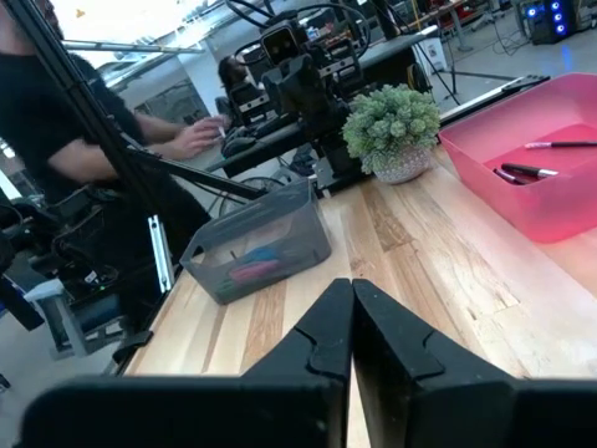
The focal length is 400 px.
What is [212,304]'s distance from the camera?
22.92 inches

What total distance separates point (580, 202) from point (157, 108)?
199.39 inches

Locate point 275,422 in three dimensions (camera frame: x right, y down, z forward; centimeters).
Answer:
(-0.2, 1.8, 3.7)

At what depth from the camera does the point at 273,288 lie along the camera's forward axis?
0.536m

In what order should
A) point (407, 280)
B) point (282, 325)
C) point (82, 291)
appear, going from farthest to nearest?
point (82, 291), point (282, 325), point (407, 280)

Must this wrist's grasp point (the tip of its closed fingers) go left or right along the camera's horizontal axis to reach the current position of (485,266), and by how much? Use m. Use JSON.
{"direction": "right", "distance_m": 0.161}

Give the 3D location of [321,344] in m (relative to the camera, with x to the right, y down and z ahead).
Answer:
(0.004, 0.020, 0.068)

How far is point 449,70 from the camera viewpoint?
18.128ft

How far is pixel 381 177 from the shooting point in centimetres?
62.9

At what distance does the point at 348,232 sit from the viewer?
57.8 centimetres

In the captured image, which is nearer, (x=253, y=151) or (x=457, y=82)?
(x=253, y=151)

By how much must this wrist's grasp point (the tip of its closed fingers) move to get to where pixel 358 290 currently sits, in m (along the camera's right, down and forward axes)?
(0.000, -0.003, -0.012)

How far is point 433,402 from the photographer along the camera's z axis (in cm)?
5.2

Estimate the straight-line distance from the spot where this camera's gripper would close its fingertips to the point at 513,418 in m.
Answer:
0.073

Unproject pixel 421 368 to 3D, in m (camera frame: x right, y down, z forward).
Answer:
(0.019, 0.022, 0.060)

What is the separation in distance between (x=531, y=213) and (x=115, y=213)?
2.540ft

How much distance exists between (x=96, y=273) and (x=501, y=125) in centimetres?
82.3

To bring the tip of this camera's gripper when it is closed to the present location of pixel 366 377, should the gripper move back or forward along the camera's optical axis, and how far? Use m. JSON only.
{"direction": "back", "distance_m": 0.022}

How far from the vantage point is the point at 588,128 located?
503mm

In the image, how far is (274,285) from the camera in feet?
1.776

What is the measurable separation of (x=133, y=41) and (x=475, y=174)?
16.289ft

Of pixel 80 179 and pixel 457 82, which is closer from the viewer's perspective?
pixel 80 179

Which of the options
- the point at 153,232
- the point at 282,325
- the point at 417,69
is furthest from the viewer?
the point at 417,69

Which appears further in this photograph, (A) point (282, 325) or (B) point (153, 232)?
(B) point (153, 232)

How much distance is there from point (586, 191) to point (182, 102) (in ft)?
16.465

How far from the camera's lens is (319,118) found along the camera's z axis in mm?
690

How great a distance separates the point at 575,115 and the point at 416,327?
0.595 m
